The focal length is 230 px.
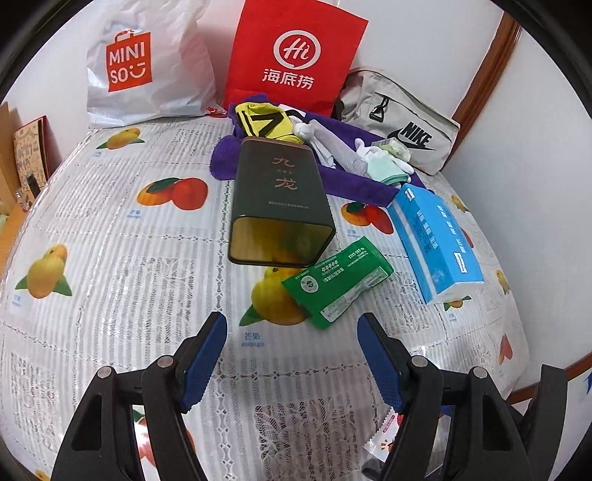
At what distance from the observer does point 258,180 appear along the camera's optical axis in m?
0.17

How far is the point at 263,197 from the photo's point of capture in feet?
0.54

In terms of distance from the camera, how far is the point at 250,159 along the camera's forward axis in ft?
0.61

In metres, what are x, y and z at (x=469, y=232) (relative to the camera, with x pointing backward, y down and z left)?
(-0.397, -0.055, -0.400)

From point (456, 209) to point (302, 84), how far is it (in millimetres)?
446

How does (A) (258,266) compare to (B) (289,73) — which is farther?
(B) (289,73)

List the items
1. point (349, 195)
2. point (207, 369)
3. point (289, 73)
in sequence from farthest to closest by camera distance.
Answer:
1. point (289, 73)
2. point (349, 195)
3. point (207, 369)

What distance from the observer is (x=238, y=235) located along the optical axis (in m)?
0.17

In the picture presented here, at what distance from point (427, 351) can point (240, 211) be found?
0.23 meters

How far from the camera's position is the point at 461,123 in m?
0.52

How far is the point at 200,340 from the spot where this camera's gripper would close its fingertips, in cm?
5.9

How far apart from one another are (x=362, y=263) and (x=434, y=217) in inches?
4.74

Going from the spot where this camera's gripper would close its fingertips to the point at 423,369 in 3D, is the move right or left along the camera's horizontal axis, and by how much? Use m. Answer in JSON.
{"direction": "right", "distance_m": 0.048}

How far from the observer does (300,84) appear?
34.5cm

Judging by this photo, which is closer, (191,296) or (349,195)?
(191,296)

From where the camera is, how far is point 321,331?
18.2 cm

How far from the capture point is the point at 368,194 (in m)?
0.30

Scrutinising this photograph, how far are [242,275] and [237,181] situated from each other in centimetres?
7.9

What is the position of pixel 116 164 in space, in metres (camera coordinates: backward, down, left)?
(-0.220, -0.125, 0.238)

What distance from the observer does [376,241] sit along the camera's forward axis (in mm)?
270

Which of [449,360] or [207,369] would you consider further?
[449,360]

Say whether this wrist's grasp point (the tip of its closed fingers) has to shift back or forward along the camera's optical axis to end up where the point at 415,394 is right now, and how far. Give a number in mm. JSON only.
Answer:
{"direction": "back", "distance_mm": 74}

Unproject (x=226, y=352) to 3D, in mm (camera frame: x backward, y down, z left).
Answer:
(-152, 70, 48)

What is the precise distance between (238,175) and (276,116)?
0.610ft

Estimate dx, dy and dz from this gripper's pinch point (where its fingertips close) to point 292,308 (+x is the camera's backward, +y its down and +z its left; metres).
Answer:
(-0.057, 0.008, 0.000)

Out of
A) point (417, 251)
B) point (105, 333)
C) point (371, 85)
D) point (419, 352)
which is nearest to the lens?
point (105, 333)

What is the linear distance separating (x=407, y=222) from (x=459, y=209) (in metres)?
0.32
